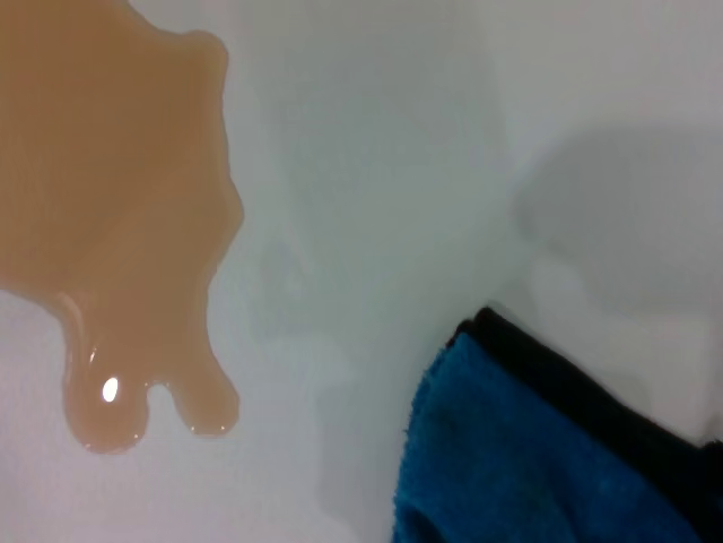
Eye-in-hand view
Give me the depth of the puddle at (106, 215). Use cm. Roughly is fine. Don't use digits.

Eighteen centimetres.

What's the distance from my viewpoint to the spot at (329, 395)? Use cm. Roughly is fine. Don't use digits.

Nineteen centimetres.

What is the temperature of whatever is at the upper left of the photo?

The photo can't show its temperature, so I can't tell.

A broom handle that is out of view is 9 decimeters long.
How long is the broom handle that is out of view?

The broom handle is 9 decimeters long.

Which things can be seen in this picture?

Light brown spill, blue cloth with black edge, whitish surface

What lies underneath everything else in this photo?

A smooth, whitish surface is under the light brown spill and the blue cloth.

